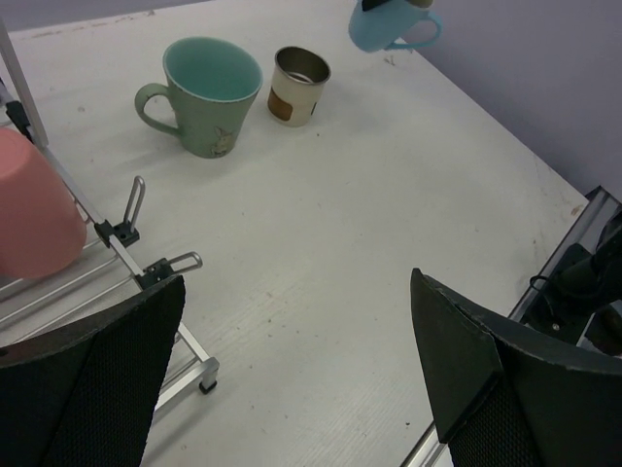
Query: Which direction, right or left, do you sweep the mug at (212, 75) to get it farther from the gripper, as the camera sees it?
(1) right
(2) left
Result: (2) left
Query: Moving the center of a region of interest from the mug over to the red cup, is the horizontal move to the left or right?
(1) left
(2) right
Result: (1) left
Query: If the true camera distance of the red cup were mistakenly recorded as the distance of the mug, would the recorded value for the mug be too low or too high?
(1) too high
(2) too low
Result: (2) too low
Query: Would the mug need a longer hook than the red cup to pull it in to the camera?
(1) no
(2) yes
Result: (2) yes
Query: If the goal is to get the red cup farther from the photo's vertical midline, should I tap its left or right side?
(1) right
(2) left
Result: (1) right
